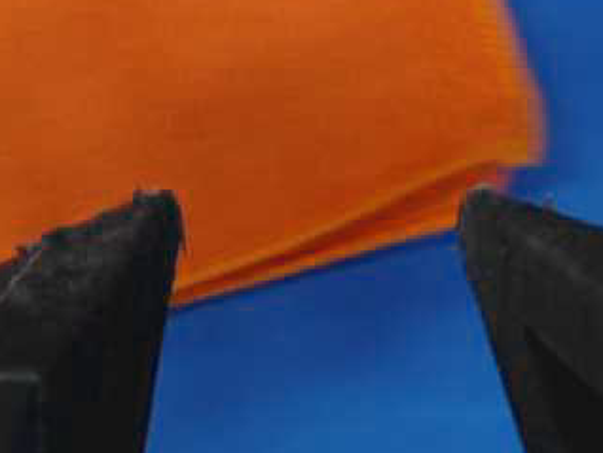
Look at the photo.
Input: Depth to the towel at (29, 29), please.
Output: Approximately 310mm
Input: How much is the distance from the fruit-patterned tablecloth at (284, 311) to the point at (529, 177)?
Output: This image doesn't seem to have a fruit-patterned tablecloth in it.
